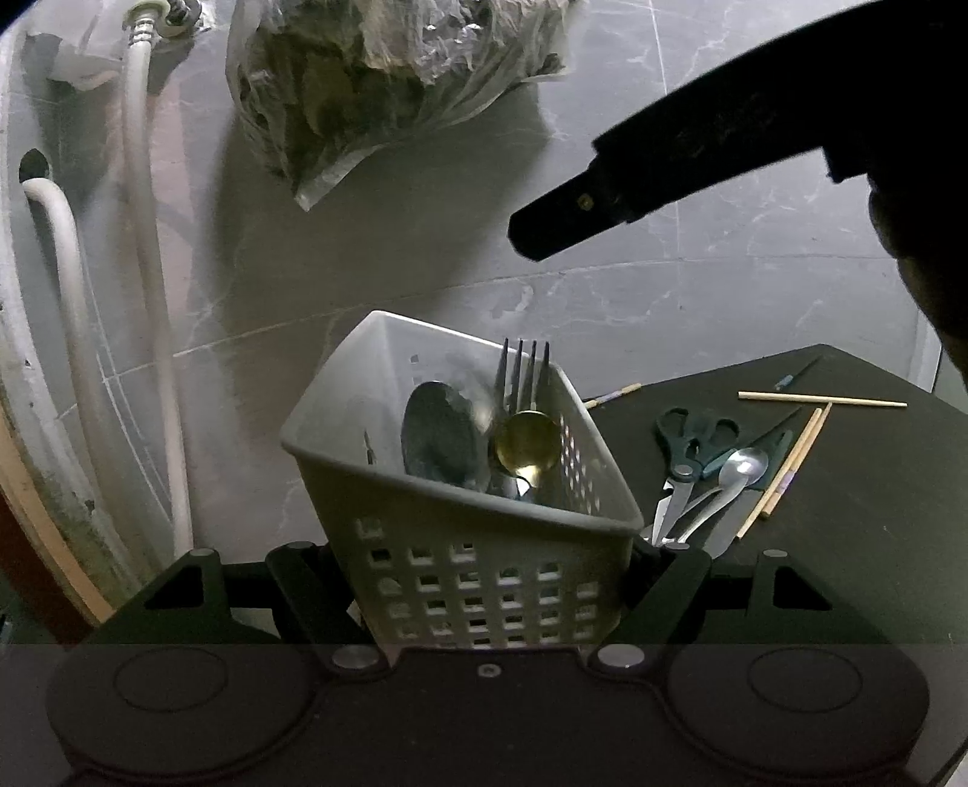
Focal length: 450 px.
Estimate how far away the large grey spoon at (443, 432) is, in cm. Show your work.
True size ≈ 3.5 cm
Opposite edges: (402, 424), (482, 440)
Apparent size = sqrt((482 - 402)^2 + (440 - 424)^2) = 82 px
Distance from the camera = focal length * true size / apparent size = 450 * 3.5 / 82 = 19.2 cm
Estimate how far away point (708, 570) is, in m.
0.089
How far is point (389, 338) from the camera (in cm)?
19.3
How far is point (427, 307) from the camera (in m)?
0.408
